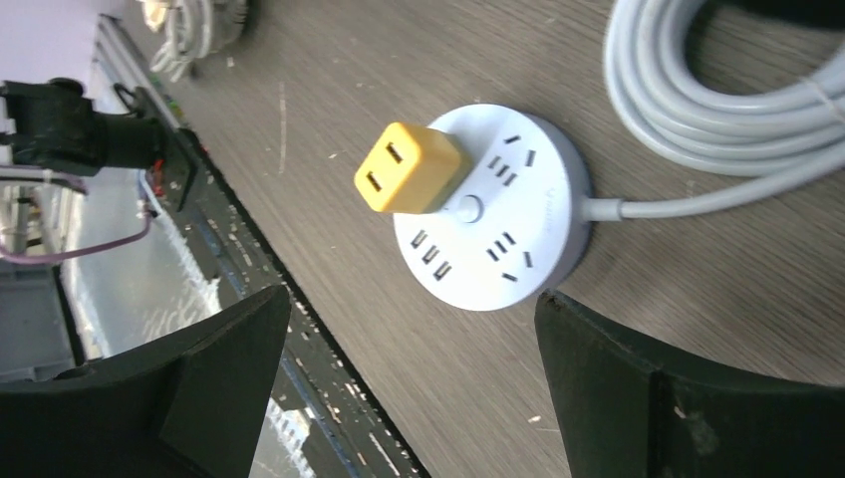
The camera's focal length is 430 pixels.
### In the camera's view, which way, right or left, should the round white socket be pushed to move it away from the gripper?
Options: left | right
right

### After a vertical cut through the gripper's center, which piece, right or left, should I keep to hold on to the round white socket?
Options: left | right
right

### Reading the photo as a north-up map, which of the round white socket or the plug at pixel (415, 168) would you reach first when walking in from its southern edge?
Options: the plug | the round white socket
the round white socket

